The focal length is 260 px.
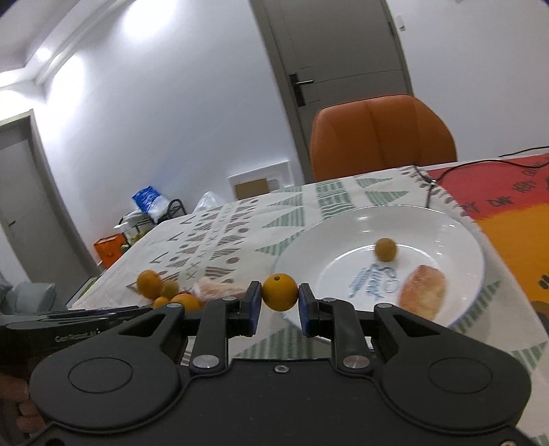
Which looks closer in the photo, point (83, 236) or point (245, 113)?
point (245, 113)

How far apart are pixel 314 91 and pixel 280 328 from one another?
158.0 cm

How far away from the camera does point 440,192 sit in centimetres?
33.5

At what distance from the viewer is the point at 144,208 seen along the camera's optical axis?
5.782ft

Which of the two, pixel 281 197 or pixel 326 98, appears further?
pixel 326 98

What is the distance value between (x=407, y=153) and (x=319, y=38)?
113.7cm

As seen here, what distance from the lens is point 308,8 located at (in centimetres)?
119.4

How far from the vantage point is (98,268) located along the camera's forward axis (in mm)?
2228

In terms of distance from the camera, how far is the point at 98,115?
1.66m

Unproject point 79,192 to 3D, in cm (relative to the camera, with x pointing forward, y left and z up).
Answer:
(203.9, 212.5, 36.2)

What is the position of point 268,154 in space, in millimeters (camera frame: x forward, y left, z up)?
(1701, 91, 491)

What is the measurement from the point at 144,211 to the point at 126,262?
1.50m

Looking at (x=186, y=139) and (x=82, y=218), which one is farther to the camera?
(x=82, y=218)

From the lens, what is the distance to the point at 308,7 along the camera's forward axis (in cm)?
119.0

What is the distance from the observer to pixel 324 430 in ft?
0.12

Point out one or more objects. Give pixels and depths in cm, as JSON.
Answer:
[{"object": "peeled pink segment", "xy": [424, 292], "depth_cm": 18.3}, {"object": "small round orange fruit", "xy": [280, 292], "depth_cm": 13.0}, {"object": "small green-yellow fruit", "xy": [385, 249], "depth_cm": 25.0}, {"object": "white plate", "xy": [456, 233], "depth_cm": 21.3}]

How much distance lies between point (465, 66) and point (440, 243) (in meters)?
1.02

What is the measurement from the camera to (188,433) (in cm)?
3.3
